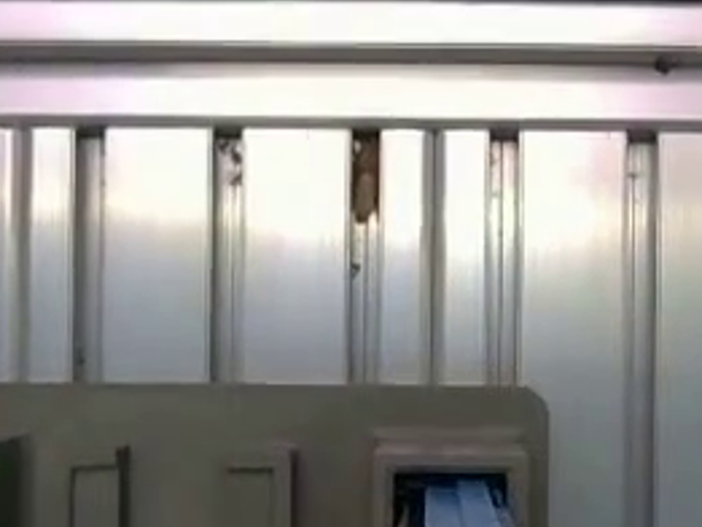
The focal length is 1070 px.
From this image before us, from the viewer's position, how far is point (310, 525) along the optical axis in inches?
11.62

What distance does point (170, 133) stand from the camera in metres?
0.317

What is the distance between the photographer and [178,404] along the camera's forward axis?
302 millimetres

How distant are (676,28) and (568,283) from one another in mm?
80

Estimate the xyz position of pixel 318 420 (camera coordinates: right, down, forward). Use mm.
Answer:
(-9, 44, 299)

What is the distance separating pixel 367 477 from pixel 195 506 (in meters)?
0.049

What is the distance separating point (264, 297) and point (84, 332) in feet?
0.177

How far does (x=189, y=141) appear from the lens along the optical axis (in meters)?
0.316

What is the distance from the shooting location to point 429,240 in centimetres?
31.1

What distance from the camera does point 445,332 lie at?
307mm

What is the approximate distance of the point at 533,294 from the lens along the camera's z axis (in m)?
0.306

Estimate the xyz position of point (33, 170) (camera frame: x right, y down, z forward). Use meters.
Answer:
(-0.091, -0.027, 0.319)

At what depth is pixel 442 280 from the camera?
0.308 m

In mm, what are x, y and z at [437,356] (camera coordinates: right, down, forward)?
(25, 27, 307)

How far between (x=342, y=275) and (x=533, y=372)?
6.2 cm

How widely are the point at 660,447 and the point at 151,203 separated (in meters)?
0.163

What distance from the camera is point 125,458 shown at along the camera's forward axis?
11.69 inches

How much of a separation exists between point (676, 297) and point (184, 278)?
0.467 ft
